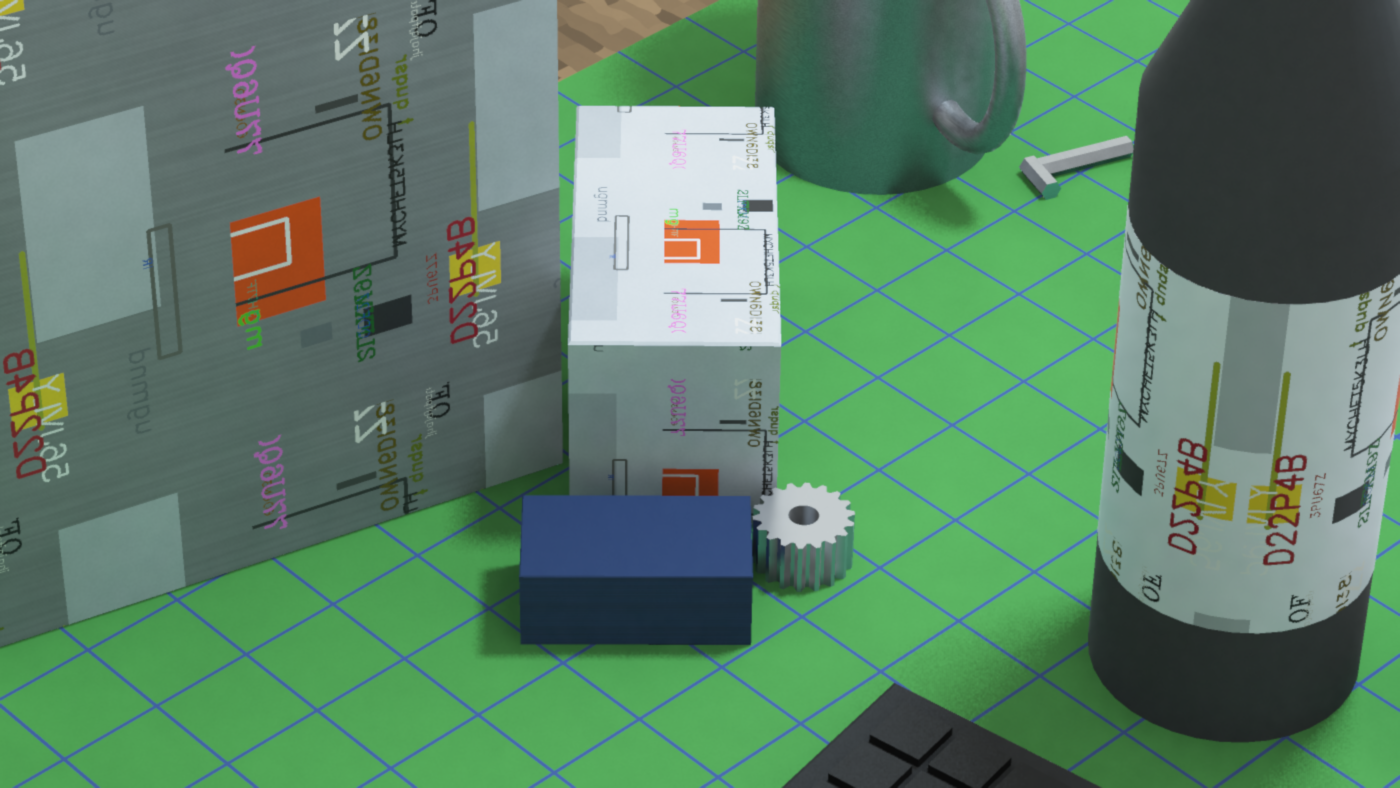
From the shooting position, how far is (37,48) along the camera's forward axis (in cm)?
103.6

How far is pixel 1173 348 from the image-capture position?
3.442ft

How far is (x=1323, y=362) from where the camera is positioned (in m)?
1.039

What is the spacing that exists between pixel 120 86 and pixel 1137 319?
269mm

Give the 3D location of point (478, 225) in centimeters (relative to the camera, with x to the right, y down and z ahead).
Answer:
(-6.2, -4.7, 114.1)

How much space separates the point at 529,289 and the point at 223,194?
11.0 centimetres

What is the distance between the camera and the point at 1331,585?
109.2 cm

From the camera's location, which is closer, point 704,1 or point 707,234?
point 707,234

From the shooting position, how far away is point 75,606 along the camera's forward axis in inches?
45.20

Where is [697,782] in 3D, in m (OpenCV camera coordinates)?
(-0.001, 0.105, 1.105)

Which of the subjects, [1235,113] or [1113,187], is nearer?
[1235,113]

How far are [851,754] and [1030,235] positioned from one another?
0.877 ft

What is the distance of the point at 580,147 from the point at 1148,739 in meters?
0.252

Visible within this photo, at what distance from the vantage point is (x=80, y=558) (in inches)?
44.84

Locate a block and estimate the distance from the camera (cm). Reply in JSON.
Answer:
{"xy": [635, 570], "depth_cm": 113.4}

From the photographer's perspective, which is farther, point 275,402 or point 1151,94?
point 275,402

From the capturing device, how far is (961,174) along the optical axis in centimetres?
132.9

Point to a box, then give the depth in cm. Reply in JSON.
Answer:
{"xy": [674, 303], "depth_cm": 116.2}

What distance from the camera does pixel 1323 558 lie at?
1.084 m
